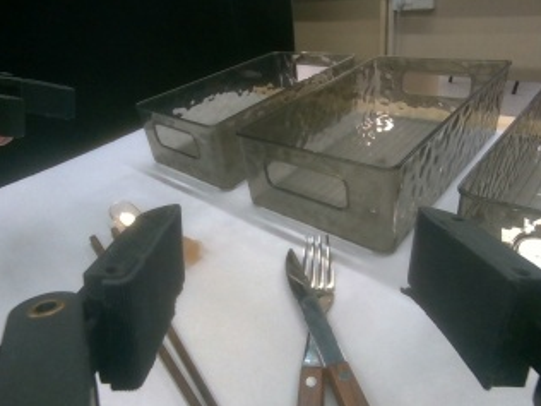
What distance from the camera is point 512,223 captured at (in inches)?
7.79

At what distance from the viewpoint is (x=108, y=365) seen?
0.233 ft

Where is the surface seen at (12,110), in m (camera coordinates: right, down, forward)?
(-0.149, -0.054, 0.211)

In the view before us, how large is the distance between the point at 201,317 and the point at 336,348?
9.7 centimetres

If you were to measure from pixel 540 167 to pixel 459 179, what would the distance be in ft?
0.244

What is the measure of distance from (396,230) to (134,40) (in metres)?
0.777

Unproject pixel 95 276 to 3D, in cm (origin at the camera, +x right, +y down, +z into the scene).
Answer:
(-3.3, 1.4, 6.8)

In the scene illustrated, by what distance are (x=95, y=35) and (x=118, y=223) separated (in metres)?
0.586

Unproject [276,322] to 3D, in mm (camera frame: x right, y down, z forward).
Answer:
(4, 80, 247)

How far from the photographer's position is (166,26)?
855mm

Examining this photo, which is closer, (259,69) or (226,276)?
(226,276)

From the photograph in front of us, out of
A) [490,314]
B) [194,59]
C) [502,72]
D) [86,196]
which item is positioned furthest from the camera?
[194,59]

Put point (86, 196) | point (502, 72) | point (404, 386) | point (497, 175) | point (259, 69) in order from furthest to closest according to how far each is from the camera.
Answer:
1. point (259, 69)
2. point (86, 196)
3. point (502, 72)
4. point (497, 175)
5. point (404, 386)

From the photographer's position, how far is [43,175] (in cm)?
49.8

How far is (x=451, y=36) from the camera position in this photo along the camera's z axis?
0.892 m

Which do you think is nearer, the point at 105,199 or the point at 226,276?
the point at 226,276

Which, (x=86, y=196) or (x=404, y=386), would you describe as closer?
(x=404, y=386)

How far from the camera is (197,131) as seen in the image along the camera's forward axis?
37.6 centimetres

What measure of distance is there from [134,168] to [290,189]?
0.233 metres

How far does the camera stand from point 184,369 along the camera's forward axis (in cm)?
22.7

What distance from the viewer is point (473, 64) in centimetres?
41.3

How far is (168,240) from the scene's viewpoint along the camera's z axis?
0.088 meters

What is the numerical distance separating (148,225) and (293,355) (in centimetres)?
16.8
